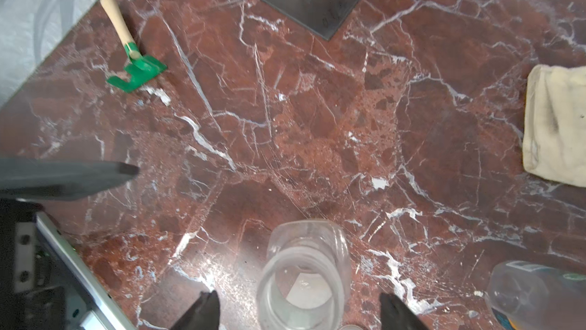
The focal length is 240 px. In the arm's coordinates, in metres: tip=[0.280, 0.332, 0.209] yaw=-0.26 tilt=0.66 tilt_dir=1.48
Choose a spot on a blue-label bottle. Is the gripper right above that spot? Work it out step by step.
Blue-label bottle: pixel (557, 305)
Going straight down, the gripper lands at: (319, 244)
Error right in the image ≈ 0.198 m
Error up in the image ≈ -0.033 m
Image right, in the arm's axes = (cos(yaw), sin(yaw)) = (cos(-0.26), sin(-0.26)) = (0.966, -0.257)
Image up, in the arm's axes = (-sin(yaw), cos(yaw)) = (0.257, 0.966)
Move = error right × image right + error up × image up = 0.198 × (0.966, -0.257) + (-0.033) × (0.257, 0.966) = (0.183, -0.083) m
Goal = tip + move = (0.280, 0.332) + (0.183, -0.083) = (0.463, 0.249) m
Distance to move = √(0.183² + (-0.083)²) = 0.201 m
Lined up (within 0.02 m)? 0.201 ≥ 0.02, so no
